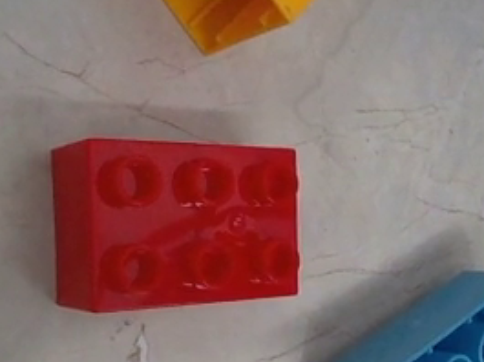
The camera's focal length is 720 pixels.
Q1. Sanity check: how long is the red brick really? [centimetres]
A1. 5.0 cm

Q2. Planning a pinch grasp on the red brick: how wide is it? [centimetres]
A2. 3.1 cm

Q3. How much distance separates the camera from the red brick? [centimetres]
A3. 13.9 cm

